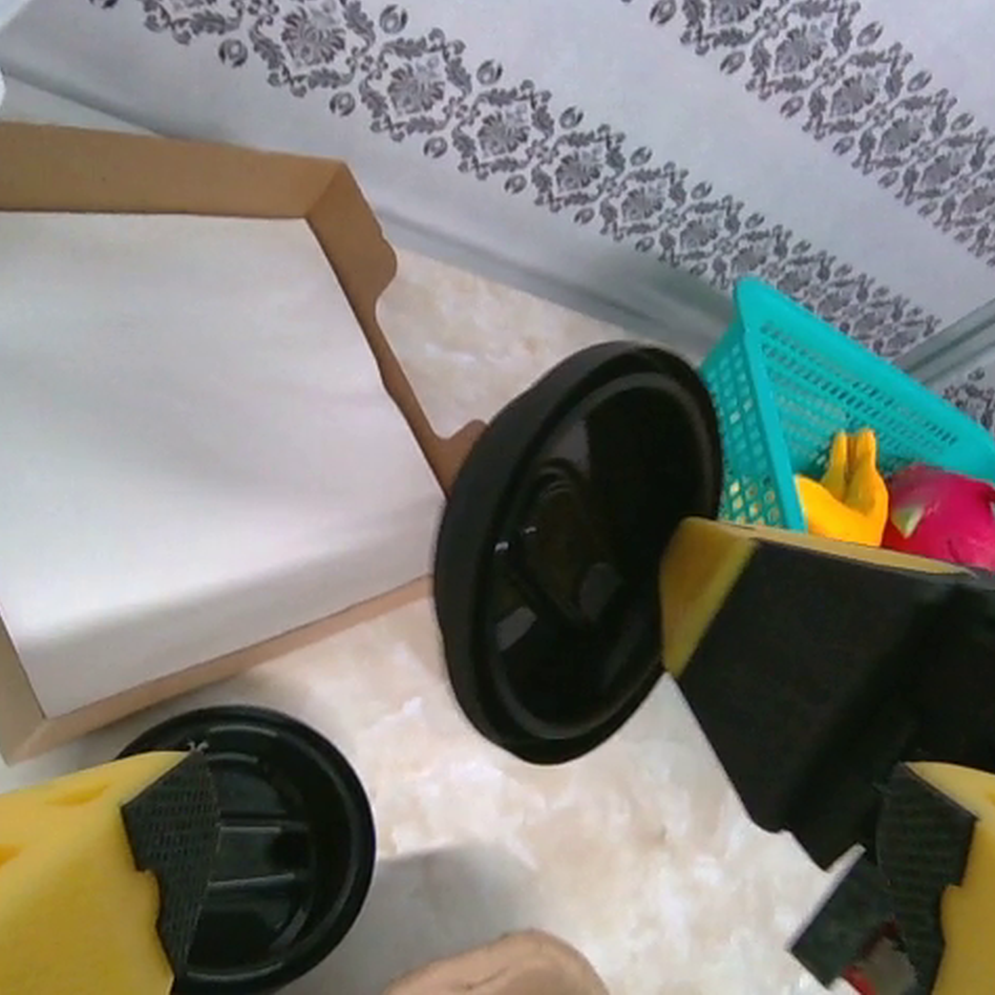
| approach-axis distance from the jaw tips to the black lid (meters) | 0.095 |
